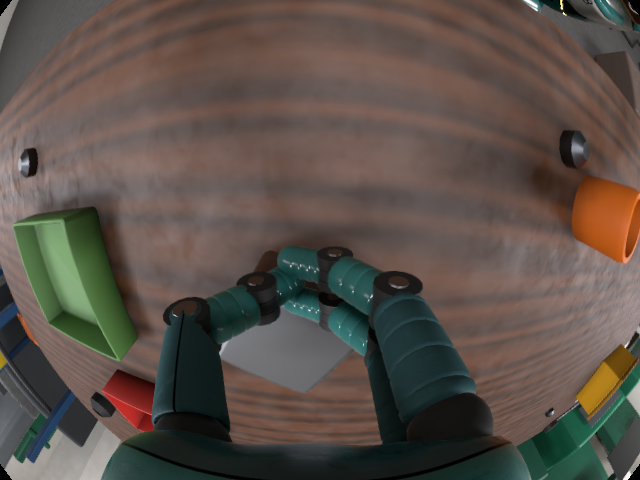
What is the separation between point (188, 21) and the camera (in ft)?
0.37

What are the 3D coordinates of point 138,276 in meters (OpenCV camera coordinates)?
(-0.193, 0.039, 0.196)

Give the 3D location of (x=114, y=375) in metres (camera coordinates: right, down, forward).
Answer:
(-0.362, 0.239, 0.251)

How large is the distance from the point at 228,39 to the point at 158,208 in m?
0.15

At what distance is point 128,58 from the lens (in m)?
0.12

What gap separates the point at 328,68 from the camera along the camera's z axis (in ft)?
0.45

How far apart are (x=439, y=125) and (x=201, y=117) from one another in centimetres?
18.1

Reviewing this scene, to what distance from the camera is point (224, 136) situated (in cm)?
15.3

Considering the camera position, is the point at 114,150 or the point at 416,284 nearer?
the point at 416,284

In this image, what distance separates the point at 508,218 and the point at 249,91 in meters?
0.25

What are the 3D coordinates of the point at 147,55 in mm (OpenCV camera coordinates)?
(-153, -163, 122)

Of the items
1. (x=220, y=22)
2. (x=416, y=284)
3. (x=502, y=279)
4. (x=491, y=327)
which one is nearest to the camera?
(x=416, y=284)

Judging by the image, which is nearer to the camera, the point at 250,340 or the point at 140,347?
the point at 250,340

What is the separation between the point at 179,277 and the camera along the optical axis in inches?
7.67

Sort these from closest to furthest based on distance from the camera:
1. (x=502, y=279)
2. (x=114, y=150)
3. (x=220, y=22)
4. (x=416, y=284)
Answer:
(x=416, y=284), (x=220, y=22), (x=114, y=150), (x=502, y=279)

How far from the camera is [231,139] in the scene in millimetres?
154

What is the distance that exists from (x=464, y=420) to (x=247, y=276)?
0.321 ft

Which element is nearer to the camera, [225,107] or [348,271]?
[348,271]

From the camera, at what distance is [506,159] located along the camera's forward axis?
15.4 centimetres

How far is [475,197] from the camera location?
6.56 inches

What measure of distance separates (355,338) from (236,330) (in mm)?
48

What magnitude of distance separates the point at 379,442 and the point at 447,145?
19.33 inches

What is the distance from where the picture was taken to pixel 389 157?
0.520ft
